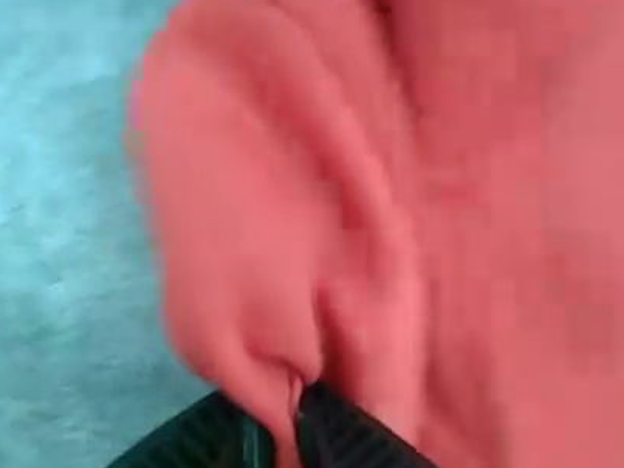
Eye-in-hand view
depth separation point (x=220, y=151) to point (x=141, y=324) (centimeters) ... 2.9
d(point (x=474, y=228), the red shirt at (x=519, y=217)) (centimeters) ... 0.9
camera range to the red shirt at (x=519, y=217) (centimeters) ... 13.3
